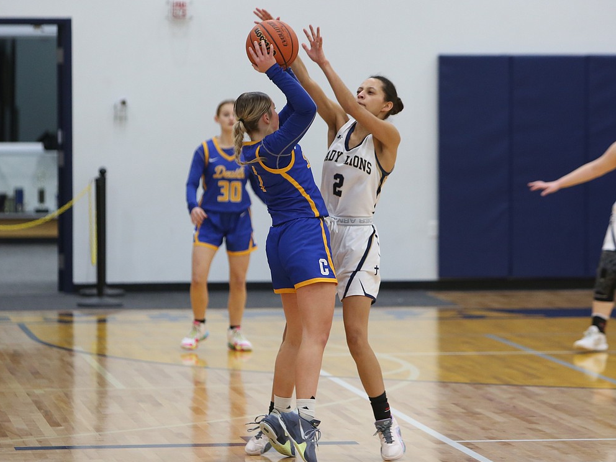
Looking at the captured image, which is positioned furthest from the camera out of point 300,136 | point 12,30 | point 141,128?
point 12,30

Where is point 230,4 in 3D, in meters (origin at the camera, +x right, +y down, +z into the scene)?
(-0.81, -2.37, 20.58)

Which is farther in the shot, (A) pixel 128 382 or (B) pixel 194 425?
(A) pixel 128 382

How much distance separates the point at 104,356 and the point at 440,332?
11.5 feet

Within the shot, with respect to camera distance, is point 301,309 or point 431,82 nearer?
point 301,309

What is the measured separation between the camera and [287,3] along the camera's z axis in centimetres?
2067

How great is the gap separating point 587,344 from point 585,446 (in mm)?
5374

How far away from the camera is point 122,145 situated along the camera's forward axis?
20.4 metres

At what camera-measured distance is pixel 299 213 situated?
8344mm

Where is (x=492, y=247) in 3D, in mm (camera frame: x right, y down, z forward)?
(2011, 179, 21367)

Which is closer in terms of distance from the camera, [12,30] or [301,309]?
[301,309]

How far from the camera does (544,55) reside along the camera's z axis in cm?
2131

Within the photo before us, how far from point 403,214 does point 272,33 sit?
13.2 meters

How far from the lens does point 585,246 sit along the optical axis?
70.6 ft

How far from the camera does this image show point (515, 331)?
1620 centimetres

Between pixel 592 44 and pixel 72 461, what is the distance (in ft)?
46.8

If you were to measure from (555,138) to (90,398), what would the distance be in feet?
37.5

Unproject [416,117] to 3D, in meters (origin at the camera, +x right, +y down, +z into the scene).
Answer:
(1.18, -1.23, 21.20)

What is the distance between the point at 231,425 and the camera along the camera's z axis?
383 inches

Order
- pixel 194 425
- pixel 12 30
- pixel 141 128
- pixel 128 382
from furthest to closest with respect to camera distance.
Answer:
pixel 12 30, pixel 141 128, pixel 128 382, pixel 194 425

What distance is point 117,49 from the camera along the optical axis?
2029 cm

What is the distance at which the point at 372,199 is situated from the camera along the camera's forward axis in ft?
29.0

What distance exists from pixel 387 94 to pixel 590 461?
72.4 inches
